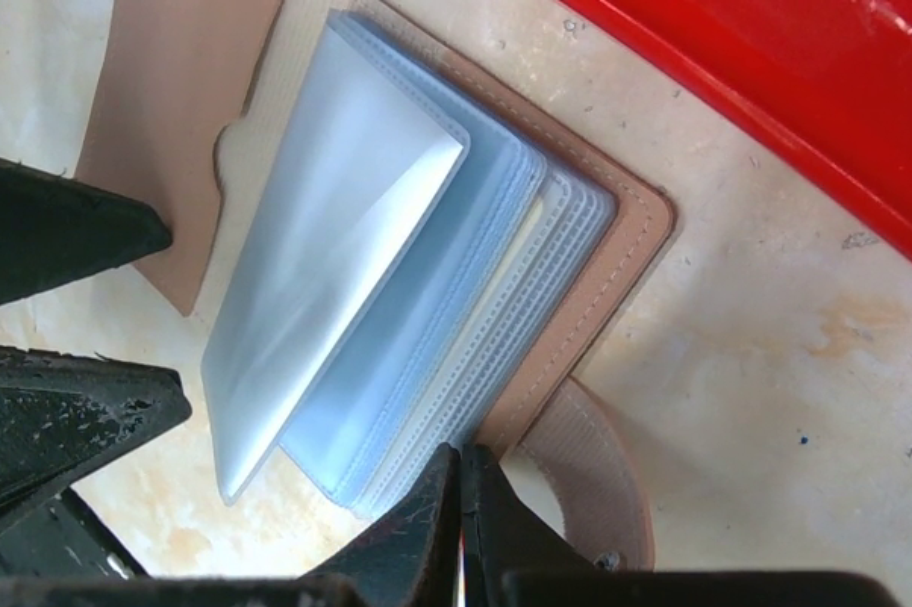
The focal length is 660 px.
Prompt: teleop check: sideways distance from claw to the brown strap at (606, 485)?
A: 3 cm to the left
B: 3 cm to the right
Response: B

